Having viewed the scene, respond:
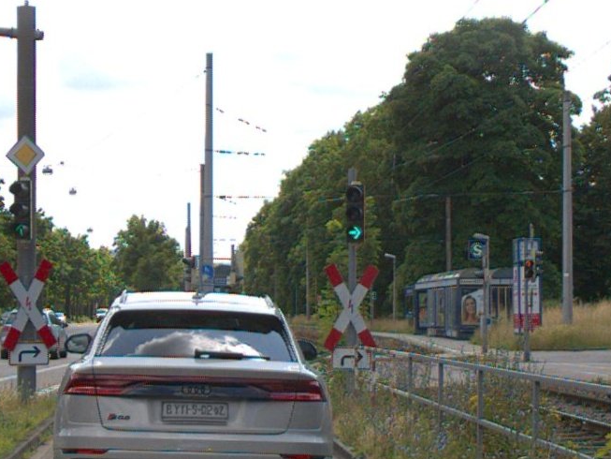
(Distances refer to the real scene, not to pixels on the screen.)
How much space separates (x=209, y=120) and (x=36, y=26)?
35465 mm

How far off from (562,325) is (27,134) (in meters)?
33.8

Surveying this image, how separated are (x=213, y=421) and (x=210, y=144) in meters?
48.0

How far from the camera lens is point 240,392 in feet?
32.7

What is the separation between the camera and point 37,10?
2204 centimetres

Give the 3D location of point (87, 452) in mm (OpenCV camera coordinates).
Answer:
(-1424, 1391, 9785)

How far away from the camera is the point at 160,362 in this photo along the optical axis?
389 inches

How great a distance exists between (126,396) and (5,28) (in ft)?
42.9

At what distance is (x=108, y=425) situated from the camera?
9.79 metres

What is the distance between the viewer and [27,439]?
53.0 ft

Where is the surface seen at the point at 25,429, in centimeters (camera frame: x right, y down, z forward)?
(-315, 215, 1682)

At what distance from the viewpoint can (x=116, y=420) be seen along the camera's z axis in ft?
32.2

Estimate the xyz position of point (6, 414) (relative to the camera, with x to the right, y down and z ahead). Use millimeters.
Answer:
(-3604, 2122, 17974)

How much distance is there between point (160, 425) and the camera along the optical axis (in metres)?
9.78

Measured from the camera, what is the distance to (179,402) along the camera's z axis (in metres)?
9.82

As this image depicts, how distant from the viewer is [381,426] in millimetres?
14921
